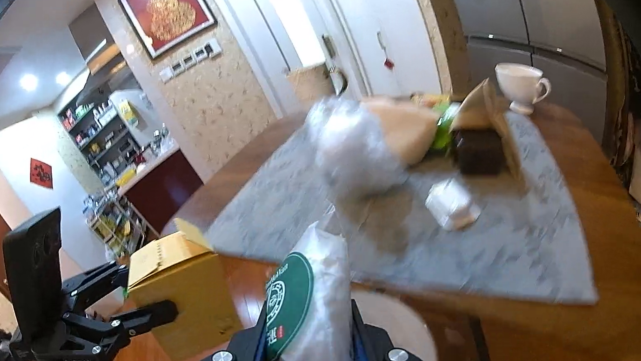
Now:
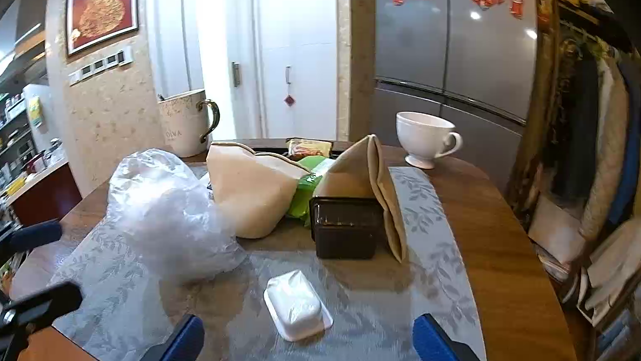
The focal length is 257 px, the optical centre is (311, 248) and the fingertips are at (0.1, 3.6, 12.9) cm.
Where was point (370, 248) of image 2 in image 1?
[496, 166]
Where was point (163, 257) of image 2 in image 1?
[354, 172]
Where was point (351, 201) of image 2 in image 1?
[478, 131]
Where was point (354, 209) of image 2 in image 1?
[482, 136]
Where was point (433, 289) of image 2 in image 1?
[543, 197]
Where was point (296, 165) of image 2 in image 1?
[432, 110]
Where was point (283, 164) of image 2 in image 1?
[423, 109]
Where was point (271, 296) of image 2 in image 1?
[435, 196]
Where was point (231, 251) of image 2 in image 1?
[400, 170]
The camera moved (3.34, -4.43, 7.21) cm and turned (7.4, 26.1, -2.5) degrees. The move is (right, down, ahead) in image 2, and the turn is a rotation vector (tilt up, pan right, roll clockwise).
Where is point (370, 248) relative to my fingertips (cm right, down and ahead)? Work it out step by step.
Match in image 1: (496, 166)
Lens distortion: too large to triangulate
Depth by eye ~ 19.1 cm
Right of the camera ~ 4.5 cm
Down from the camera ~ -0.1 cm
From the fingertips = (right, down, depth) - fingertips = (4.5, -0.1, 19.1) - (0.1, 3.6, 12.9) = (4.4, -3.7, 6.2) cm
Would closing now pinch that exact spot? no
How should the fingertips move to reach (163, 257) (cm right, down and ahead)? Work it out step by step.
Match in image 1: (354, 172)
Lens distortion: too large to triangulate
Depth by eye ~ 14.2 cm
Right of the camera ~ -9.3 cm
Down from the camera ~ 0.5 cm
From the fingertips = (right, down, depth) - fingertips = (-9.3, 0.5, 14.2) - (0.1, 3.6, 12.9) = (-9.4, -3.1, 1.3) cm
Would closing now pinch that exact spot? no
